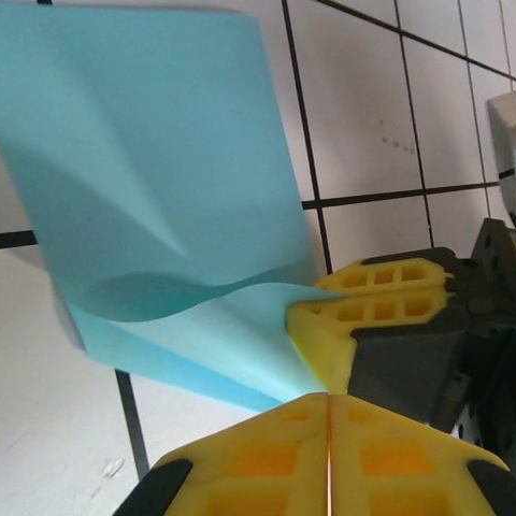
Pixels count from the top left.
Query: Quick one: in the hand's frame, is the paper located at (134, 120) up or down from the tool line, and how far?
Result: Up 5.2 cm
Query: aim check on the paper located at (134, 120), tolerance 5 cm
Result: No
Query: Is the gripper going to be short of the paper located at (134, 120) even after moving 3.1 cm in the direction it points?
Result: Yes
